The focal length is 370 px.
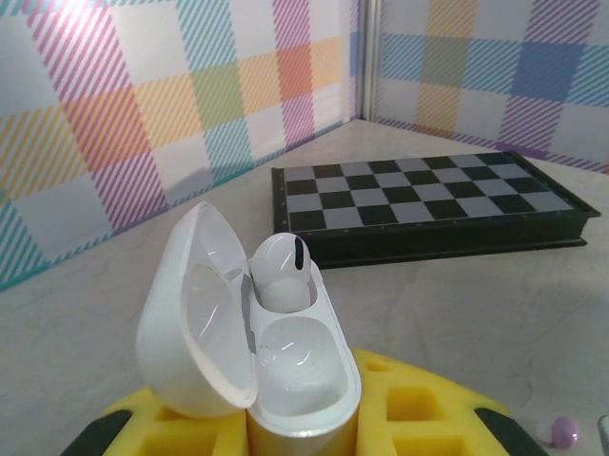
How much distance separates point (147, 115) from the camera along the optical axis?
1.654ft

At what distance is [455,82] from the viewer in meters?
0.724

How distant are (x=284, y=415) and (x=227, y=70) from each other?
1.939 ft

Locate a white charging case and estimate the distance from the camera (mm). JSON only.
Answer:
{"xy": [303, 375], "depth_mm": 72}

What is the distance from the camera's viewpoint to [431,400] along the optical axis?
6.6cm

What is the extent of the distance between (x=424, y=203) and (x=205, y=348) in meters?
0.414

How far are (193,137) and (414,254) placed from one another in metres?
0.367

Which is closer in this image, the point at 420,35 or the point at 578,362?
the point at 578,362

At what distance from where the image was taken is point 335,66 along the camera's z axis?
0.762 meters

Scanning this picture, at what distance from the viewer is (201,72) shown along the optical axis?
1.777 ft

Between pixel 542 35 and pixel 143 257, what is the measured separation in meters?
0.697

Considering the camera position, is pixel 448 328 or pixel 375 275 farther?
pixel 375 275

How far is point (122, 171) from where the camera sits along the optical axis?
50.3cm

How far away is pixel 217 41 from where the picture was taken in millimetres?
544

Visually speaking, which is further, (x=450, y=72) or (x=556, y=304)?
(x=450, y=72)

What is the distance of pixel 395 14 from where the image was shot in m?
0.743

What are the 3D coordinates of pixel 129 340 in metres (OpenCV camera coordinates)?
(-0.158, 0.104, 0.346)

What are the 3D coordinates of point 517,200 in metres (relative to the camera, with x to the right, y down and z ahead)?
(0.255, -0.033, 0.434)
